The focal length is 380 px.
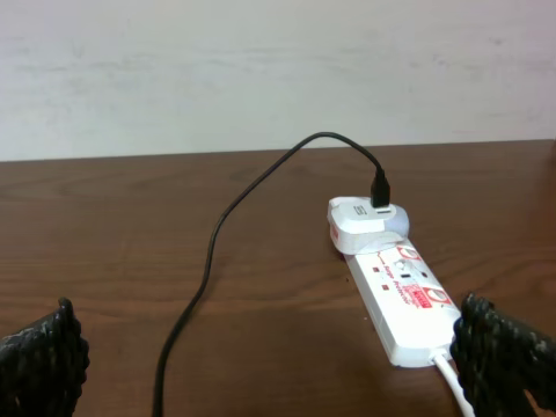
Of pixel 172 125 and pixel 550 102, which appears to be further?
pixel 550 102

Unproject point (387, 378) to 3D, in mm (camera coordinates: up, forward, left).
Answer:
(-120, 268, -77)

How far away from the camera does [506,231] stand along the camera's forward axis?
42.9 cm

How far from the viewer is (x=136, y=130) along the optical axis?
1.903ft

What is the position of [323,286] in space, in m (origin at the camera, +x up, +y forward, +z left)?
(-0.072, 0.347, -0.041)

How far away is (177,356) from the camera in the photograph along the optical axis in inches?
11.11

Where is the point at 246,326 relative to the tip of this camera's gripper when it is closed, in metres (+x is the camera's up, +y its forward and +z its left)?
(-0.062, 0.213, 0.022)

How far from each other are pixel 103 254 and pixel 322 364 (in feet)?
0.820

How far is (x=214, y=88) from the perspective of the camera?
563 millimetres

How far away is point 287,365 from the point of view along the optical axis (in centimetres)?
27.6

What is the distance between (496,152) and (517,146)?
0.186 feet

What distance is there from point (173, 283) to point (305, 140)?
0.344m

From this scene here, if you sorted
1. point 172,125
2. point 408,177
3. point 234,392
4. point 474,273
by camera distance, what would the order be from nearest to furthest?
point 234,392 → point 474,273 → point 408,177 → point 172,125

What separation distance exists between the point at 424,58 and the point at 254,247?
1.337 ft

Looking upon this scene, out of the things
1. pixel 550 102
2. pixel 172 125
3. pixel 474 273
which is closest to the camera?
pixel 474 273

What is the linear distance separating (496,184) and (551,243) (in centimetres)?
13.1

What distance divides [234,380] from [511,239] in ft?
1.096

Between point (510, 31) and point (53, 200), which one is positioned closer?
point (53, 200)

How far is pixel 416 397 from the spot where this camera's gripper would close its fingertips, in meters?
0.210

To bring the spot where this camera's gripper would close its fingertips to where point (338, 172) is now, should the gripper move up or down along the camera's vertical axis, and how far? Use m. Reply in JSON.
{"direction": "up", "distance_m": 0.087}

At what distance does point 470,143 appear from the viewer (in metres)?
0.652

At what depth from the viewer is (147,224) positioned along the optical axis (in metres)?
0.435

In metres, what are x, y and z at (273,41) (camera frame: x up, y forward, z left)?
(0.241, 0.539, 0.006)

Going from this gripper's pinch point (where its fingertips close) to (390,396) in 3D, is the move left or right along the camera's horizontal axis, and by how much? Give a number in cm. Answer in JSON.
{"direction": "right", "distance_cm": 8.0}

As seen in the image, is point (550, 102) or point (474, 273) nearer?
point (474, 273)

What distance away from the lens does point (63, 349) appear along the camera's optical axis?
85 mm

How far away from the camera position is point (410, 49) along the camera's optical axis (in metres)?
0.567
